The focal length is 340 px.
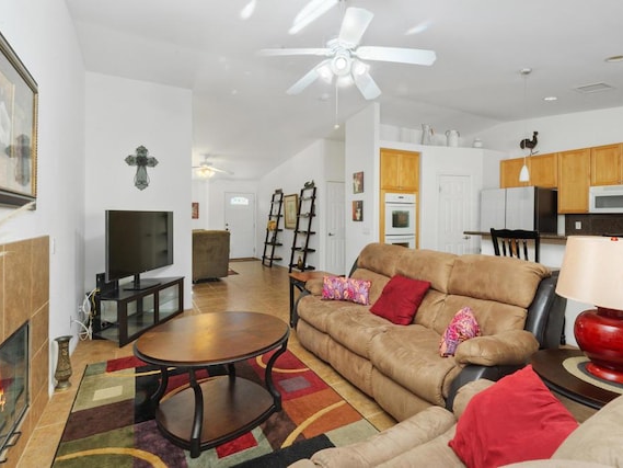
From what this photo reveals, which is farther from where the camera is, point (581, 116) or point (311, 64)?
point (581, 116)

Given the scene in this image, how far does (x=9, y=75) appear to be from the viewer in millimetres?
1584

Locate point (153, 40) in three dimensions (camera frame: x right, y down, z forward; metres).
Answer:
(-1.52, -1.87, 3.36)

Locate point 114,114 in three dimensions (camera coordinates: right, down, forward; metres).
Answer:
(-2.33, -1.42, 4.14)

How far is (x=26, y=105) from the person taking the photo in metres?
1.88

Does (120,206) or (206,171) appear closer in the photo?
(120,206)

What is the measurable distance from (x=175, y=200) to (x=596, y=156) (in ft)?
19.7

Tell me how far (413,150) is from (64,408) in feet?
16.9

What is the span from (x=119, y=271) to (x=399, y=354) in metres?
2.82

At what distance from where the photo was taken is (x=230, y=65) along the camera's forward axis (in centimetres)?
389

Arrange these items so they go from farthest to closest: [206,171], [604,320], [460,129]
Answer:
[206,171], [460,129], [604,320]

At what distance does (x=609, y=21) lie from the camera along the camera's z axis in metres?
2.78

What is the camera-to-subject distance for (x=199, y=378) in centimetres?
271

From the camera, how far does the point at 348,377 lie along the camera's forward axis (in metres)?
2.50

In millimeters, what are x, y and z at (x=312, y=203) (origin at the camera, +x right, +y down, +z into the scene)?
(30, -644, 7182)

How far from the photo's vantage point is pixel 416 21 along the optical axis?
2.90 m

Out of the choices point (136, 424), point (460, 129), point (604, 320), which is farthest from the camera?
point (460, 129)

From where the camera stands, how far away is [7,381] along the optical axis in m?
1.64

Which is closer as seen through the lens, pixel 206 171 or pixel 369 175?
pixel 369 175

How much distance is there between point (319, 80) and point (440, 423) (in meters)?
4.02

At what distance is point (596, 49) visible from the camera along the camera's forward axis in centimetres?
324

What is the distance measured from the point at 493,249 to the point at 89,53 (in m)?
4.88

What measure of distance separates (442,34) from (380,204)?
8.11 feet
